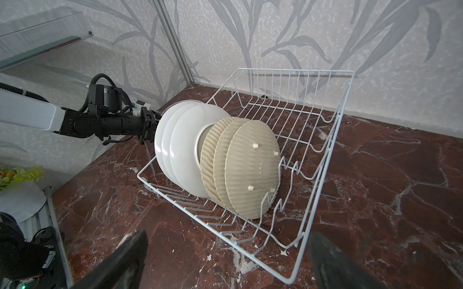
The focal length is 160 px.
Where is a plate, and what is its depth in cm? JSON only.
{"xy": [203, 115], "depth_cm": 34.9}
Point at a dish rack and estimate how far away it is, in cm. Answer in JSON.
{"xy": [296, 99], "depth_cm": 56.5}
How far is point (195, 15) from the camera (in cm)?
62.7
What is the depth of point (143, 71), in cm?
73.7
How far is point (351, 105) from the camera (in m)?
0.483
